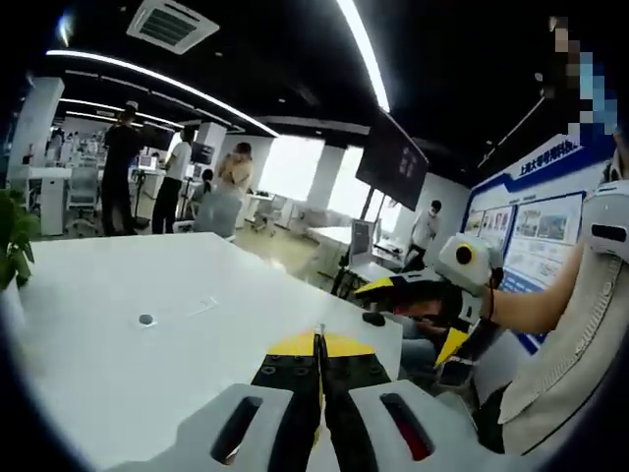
Q1. Tell me the distance from the camera to the surface at (324,233). Measure in metres.
A1. ~2.53 m

Q2. Which one's nearer, the surface at (270,130) or the surface at (234,213)?
A2. The surface at (234,213)

Q3. What's the distance to the surface at (201,160) from the camera position? Measure in metres.
A3. ~3.15 m

Q4. I need to know if the surface at (400,339) is closer than 2 m to the camera.
A4. Yes

Q5. Camera distance of the surface at (296,160)? Measure in metres.
A5. ~5.46 m

